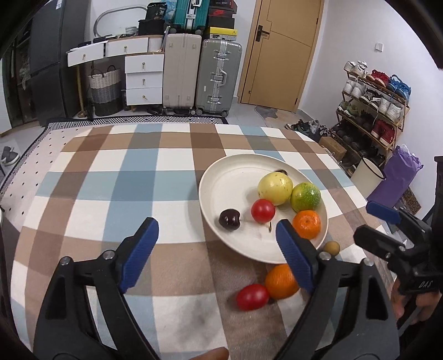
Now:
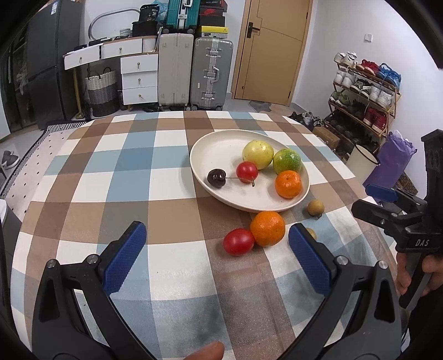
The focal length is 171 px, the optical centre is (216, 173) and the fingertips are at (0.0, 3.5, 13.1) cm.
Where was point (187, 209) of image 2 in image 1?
[196, 256]
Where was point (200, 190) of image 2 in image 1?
[209, 232]
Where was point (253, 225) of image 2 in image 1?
[269, 281]
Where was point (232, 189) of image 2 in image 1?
[246, 231]
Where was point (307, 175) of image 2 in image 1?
[325, 212]
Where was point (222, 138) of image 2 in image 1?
[234, 163]
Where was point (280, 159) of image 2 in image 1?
[300, 197]
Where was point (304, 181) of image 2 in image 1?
[322, 220]
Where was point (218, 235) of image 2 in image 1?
[229, 286]
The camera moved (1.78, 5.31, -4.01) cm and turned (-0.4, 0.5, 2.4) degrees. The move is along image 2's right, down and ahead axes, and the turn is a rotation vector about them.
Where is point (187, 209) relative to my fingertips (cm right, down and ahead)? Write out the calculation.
In image 1: (196, 256)
Lens distortion: too large to triangulate
Estimated depth ≈ 23.8 cm
Right of the camera = (x - centre x) * depth / focal length = (187 - 216) * 23.8 / 171 = -4.0 cm
Down from the camera = (y - centre y) * depth / focal length = (209 - 173) * 23.8 / 171 = 5.0 cm
Offset = (right, down, depth) - fingertips = (-4.0, 5.0, 23.8) - (0.0, 3.5, 13.1) = (-4.0, 1.5, 10.7) cm
Would the fingertips close on that exact spot? no
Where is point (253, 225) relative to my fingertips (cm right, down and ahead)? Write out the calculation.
In image 1: (269, 281)
Lens distortion: too large to triangulate
Estimated depth ≈ 19.7 cm
Right of the camera ≈ 4.4 cm
Down from the camera ≈ 6.3 cm
Offset = (right, down, depth) - fingertips = (4.4, 6.3, 19.7) - (0.0, 3.5, 13.1) = (4.4, 2.8, 6.6) cm
Would the fingertips close on that exact spot? no
